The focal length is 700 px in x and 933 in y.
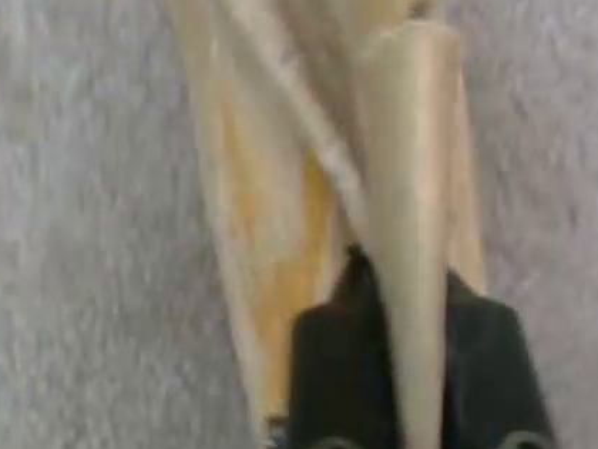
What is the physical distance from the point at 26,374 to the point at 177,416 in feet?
0.114

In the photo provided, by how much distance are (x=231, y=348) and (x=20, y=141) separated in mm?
61

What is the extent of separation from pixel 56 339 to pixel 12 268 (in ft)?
0.053

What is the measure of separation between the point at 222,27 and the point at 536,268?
0.082m

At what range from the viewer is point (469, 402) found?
0.332ft

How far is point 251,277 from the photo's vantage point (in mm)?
143

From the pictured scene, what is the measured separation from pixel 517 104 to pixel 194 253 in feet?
0.267

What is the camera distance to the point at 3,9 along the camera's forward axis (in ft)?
0.560

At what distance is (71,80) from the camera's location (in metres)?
0.168

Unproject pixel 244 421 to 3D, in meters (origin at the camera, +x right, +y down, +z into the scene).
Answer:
(-0.012, 0.033, 0.155)

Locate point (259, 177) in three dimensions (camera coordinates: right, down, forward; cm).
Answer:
(-0.8, -0.7, 14.2)

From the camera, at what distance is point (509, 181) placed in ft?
0.541

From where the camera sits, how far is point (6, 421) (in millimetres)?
155

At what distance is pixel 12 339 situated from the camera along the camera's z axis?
0.519 ft

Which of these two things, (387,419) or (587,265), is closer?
(387,419)

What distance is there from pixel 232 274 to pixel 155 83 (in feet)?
0.140

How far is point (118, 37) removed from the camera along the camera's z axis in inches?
6.68

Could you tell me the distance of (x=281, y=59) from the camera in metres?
0.137

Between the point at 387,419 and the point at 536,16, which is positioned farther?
the point at 536,16

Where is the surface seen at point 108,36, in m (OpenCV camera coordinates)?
(-0.045, -0.033, 0.170)
